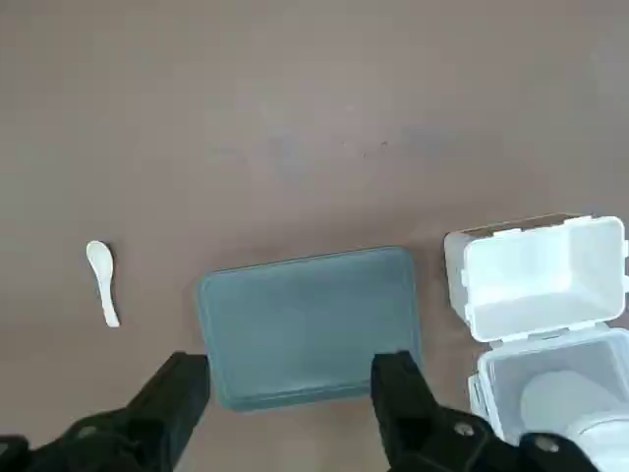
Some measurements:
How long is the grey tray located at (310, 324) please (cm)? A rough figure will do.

36cm

